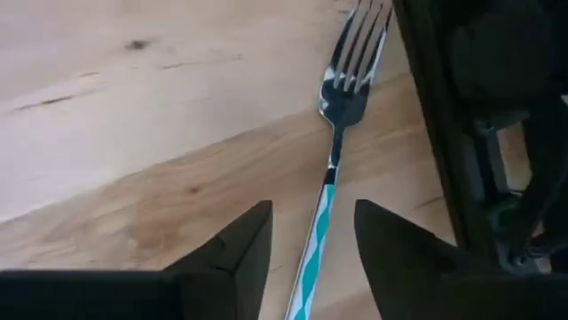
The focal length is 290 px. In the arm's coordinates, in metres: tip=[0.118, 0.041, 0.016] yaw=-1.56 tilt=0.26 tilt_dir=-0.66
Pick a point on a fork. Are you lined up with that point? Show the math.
Fork: pixel (333, 151)
Going straight down, the gripper lands at: (296, 189)
Gap right in the image ~ 0.017 m
Gap up in the image ~ 0.019 m
Image right, in the arm's axes = (cos(yaw), sin(yaw)) = (cos(-1.56), sin(-1.56)) = (0.011, -1.000)
Image up, in the arm's axes = (-sin(yaw), cos(yaw)) = (1.000, 0.011)
Move = gap right * image right + gap up * image up = 0.017 * (0.011, -1.000) + 0.019 * (1.000, 0.011) = (0.019, -0.017) m
New position = tip + move = (0.118, 0.041) + (0.019, -0.017) = (0.137, 0.024) m
Distance to move = sqrt(0.019**2 + (-0.017)**2) = 0.025 m
Lined up (within 0.02 m)? 0.025 >= 0.02, so no
